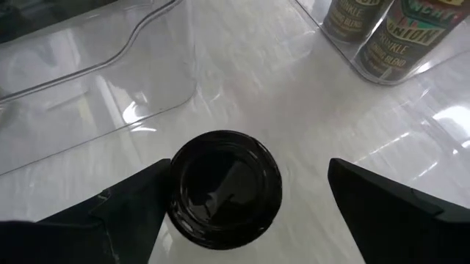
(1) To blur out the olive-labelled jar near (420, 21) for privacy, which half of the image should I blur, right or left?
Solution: Right
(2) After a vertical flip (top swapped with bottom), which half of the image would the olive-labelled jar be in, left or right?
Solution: Right
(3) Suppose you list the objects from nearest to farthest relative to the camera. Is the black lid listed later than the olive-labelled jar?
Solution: No
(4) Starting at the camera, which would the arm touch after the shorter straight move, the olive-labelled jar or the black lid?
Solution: The black lid
